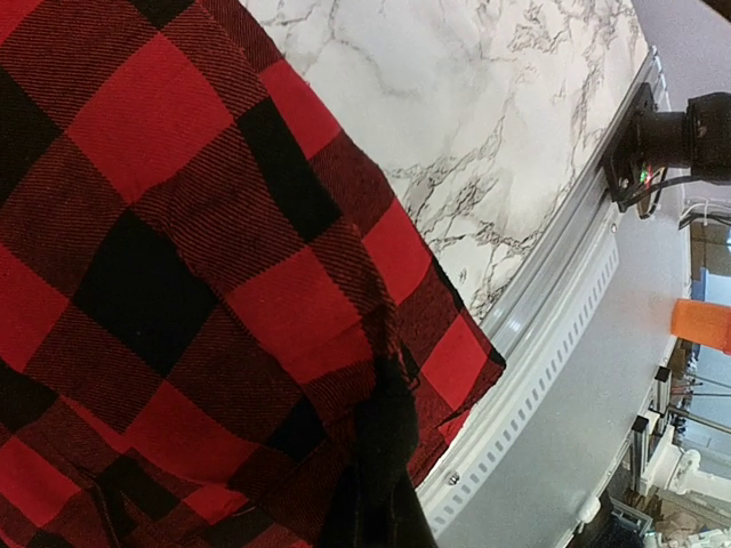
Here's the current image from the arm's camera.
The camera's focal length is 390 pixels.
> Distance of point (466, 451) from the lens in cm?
25.1
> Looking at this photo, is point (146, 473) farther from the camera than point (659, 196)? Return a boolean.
false
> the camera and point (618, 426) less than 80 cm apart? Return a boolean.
true
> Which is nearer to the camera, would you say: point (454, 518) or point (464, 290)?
point (464, 290)
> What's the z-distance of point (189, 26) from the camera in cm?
8.6
